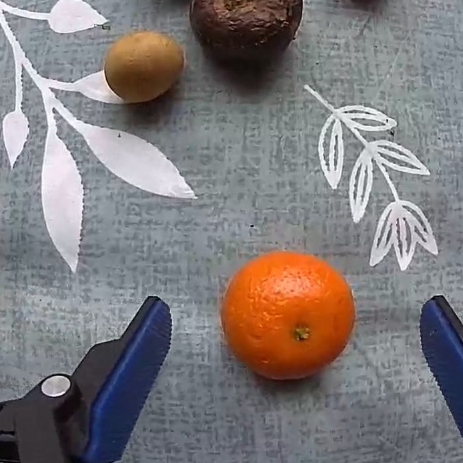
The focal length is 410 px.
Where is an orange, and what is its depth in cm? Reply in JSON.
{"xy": [287, 312], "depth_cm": 10.9}
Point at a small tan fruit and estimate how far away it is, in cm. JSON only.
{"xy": [143, 62], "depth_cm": 12.5}
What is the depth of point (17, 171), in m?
0.133
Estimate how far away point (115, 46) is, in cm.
12.5
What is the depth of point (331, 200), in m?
0.146
